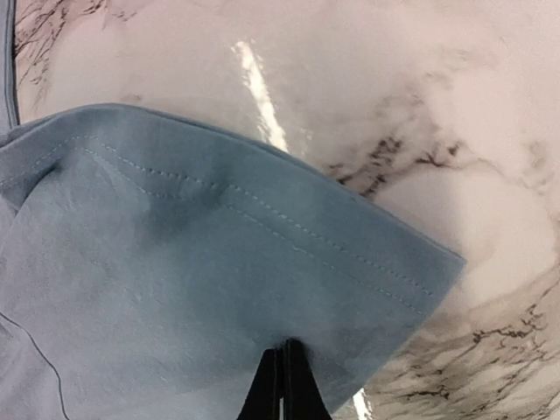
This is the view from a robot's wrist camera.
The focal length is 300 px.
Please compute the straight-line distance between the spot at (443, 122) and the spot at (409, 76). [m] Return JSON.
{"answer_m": 0.017}

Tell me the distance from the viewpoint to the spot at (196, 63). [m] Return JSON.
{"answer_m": 0.085}

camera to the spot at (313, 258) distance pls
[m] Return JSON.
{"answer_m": 0.087}

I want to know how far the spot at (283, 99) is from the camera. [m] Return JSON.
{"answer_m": 0.083}

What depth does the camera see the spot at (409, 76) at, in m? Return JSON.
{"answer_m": 0.075}

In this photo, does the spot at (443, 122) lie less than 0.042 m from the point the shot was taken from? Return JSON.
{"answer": false}

